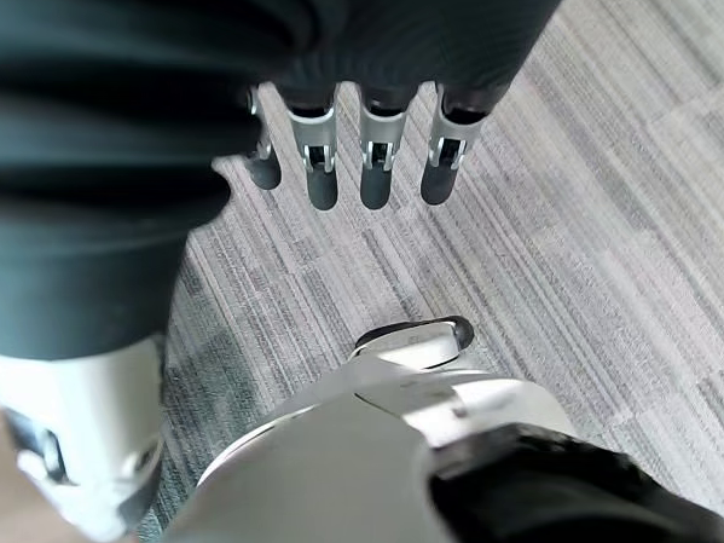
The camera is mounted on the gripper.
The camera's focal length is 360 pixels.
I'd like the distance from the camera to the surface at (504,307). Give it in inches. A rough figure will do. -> 22 inches or so.
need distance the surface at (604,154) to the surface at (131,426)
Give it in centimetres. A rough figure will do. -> About 73 centimetres, straight-line.
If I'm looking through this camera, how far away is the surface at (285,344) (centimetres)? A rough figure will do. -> Looks like 58 centimetres.
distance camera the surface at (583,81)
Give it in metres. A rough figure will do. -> Roughly 0.64 metres.
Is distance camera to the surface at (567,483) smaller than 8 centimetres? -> No
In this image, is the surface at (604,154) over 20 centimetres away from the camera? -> Yes
